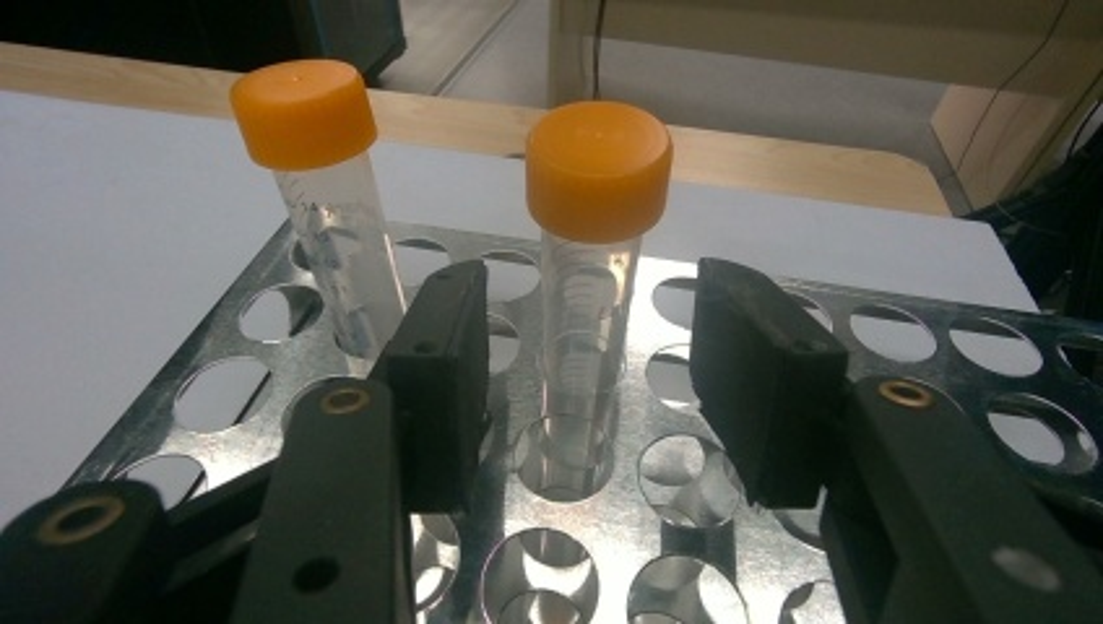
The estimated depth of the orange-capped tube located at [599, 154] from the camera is 3.0 inches.
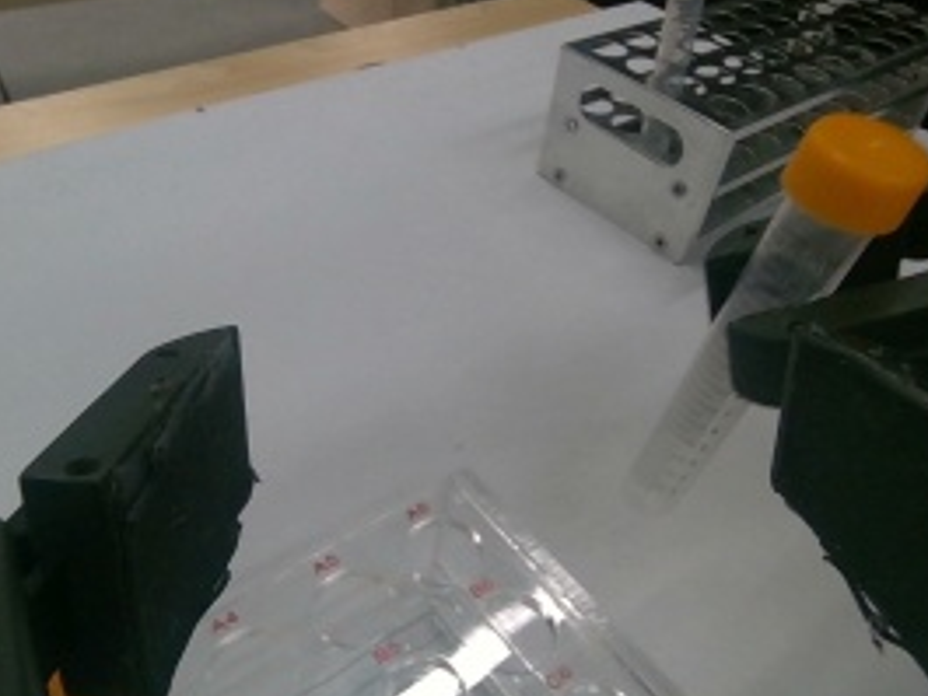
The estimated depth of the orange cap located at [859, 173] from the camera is 4.7 inches.
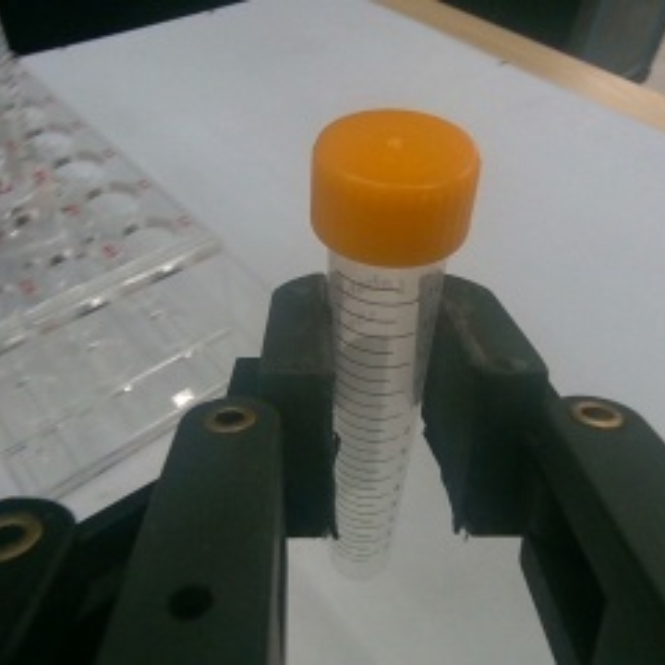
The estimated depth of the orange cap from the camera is 2.5 inches.
